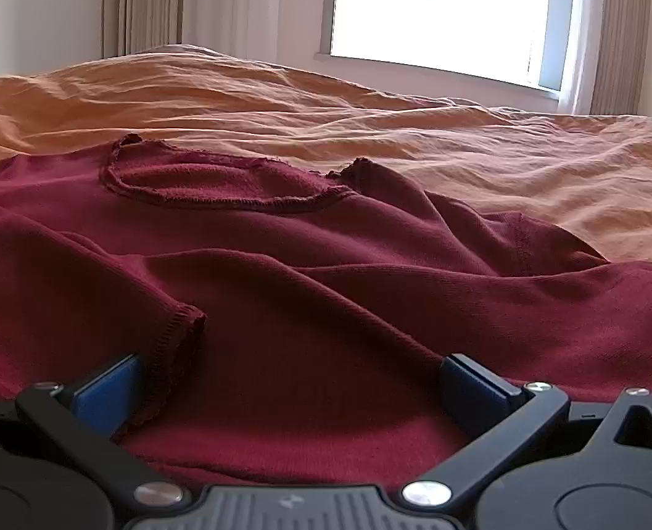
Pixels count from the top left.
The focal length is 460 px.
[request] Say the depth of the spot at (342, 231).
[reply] about 22.3 cm
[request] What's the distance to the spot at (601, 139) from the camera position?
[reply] about 53.8 cm
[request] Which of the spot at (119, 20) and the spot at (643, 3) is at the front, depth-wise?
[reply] the spot at (643, 3)
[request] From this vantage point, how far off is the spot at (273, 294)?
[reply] about 15.9 cm
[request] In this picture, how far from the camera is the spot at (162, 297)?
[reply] about 14.3 cm
